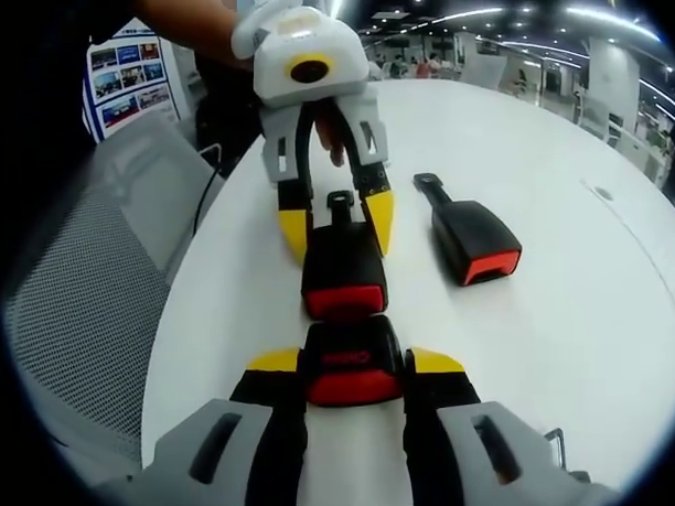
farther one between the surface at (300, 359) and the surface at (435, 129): the surface at (435, 129)
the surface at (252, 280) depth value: 0.185m
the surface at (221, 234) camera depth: 0.247m
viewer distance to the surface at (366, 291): 0.128m
